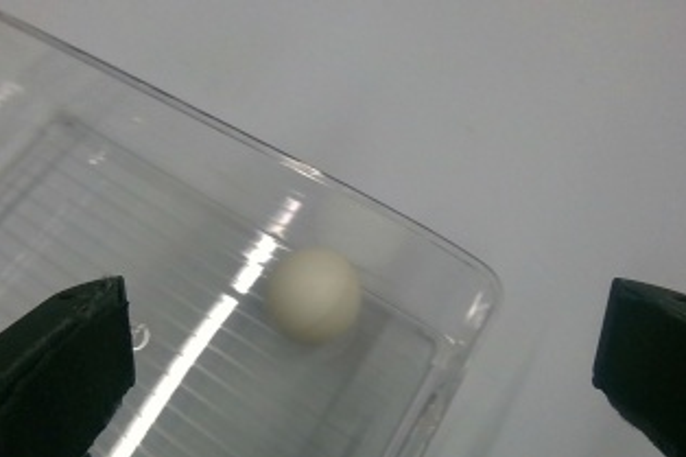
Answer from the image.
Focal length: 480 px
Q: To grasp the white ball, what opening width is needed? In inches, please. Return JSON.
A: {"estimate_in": 1.5}
